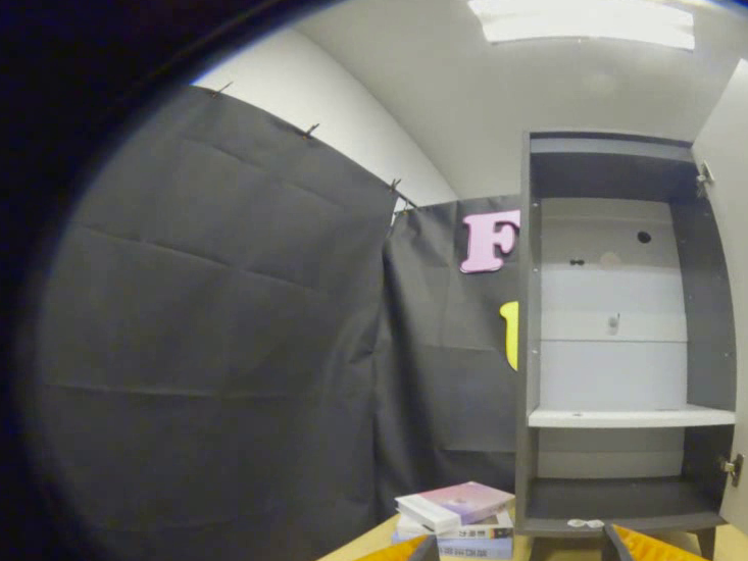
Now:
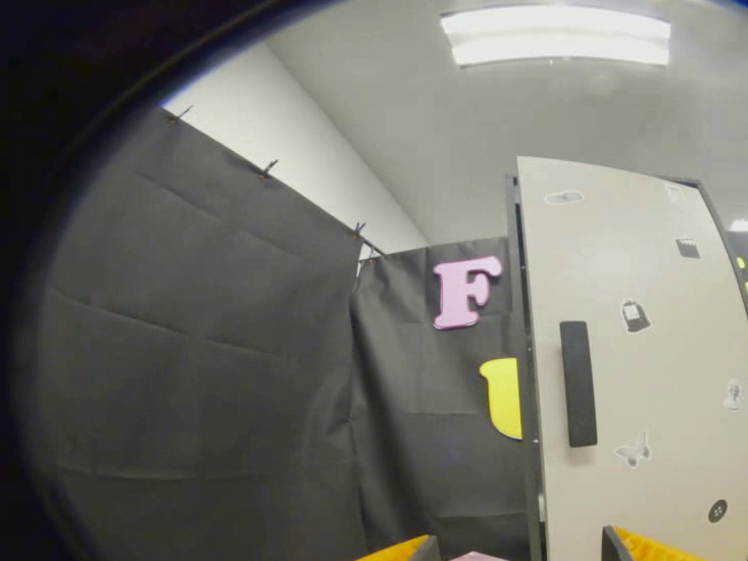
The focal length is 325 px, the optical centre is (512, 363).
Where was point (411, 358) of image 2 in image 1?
[436, 298]
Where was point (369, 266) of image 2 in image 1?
[403, 217]
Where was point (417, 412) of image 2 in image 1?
[438, 346]
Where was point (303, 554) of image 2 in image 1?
[314, 475]
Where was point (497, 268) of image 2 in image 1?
[524, 220]
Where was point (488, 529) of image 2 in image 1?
[491, 464]
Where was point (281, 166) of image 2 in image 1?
[322, 129]
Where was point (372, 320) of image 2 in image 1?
[403, 264]
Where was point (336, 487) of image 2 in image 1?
[353, 414]
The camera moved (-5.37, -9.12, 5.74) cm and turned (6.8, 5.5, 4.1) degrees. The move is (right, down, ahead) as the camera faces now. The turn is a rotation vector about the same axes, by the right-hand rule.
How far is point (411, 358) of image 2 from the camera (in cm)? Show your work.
Match in image 1: (436, 298)
Lens distortion: too large to triangulate
Depth ≈ 110.7 cm
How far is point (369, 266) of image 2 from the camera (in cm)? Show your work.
Match in image 1: (403, 217)
Lens distortion: too large to triangulate
Depth ≈ 126.7 cm
